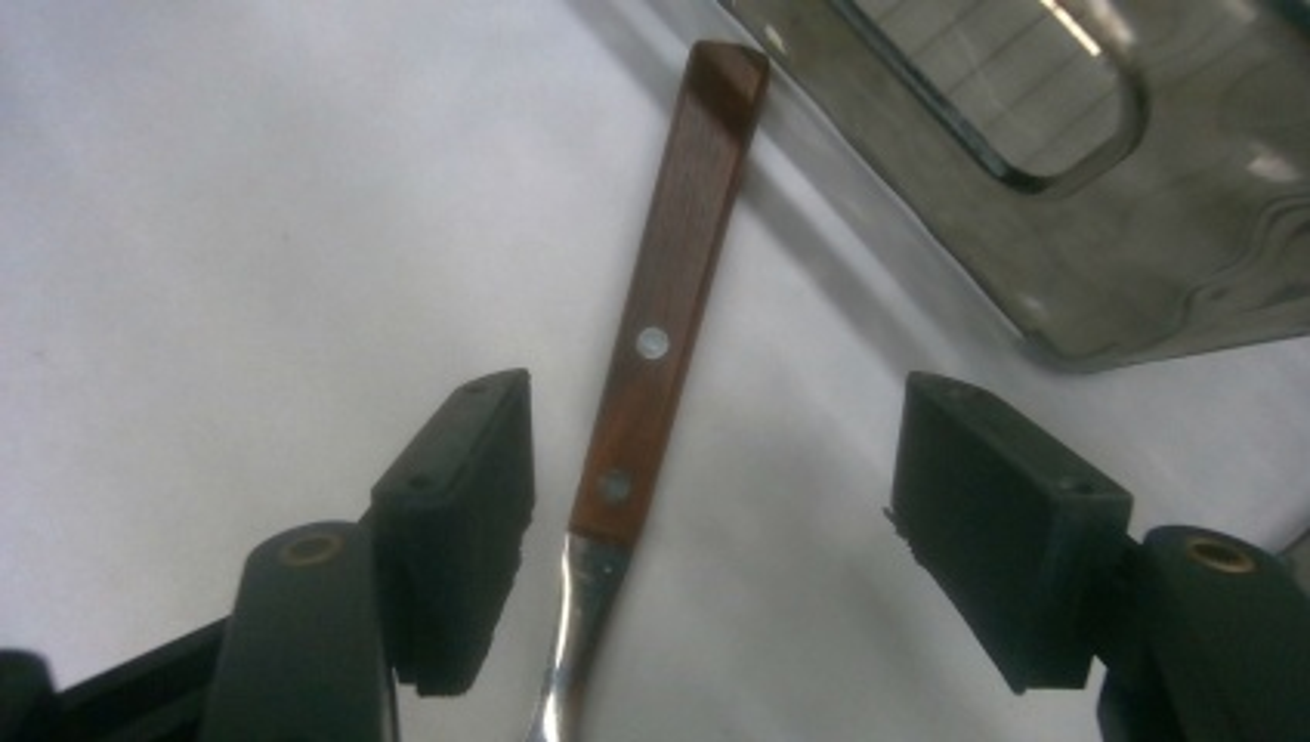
Operator: Give the true size of the handle along its longest axis. No need to be exact. Tell me briefly.
Robot: Maybe 0.10 metres.
Operator: distance camera the handle
No need to be exact. Tell me briefly.
Robot: The handle sits about 0.12 metres away.
